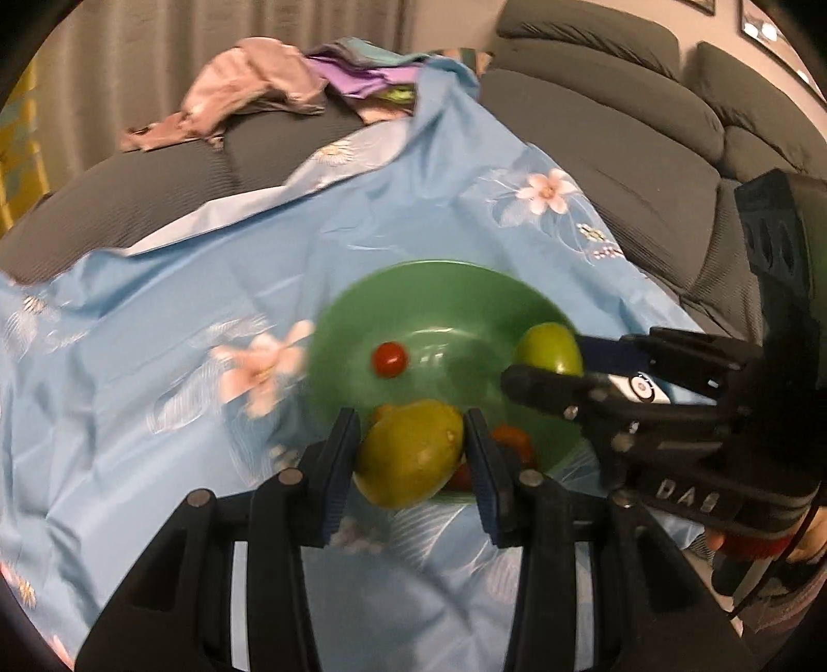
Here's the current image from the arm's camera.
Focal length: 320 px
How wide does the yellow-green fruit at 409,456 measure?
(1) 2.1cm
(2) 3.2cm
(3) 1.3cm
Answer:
2
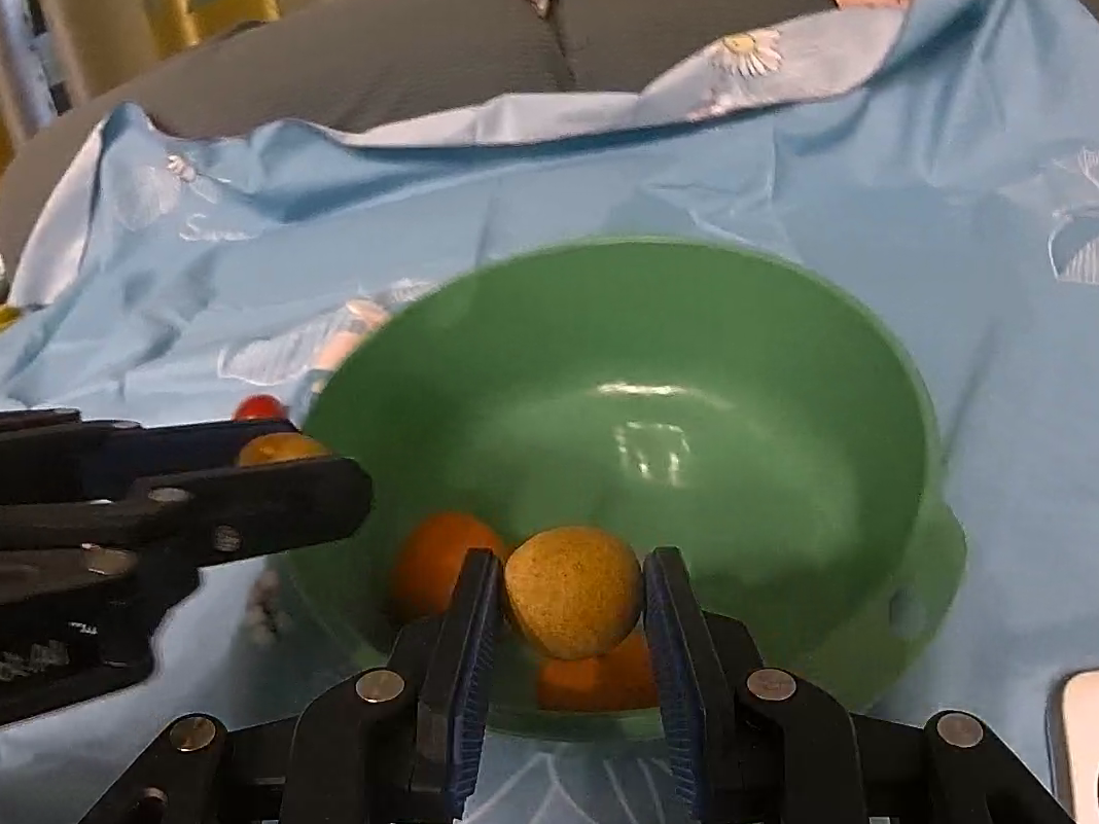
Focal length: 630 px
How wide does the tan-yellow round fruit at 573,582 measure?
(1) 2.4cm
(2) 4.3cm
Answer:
1
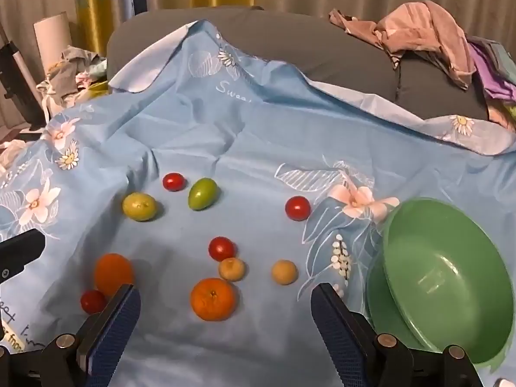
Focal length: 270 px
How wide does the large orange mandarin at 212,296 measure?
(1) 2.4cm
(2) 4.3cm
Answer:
2
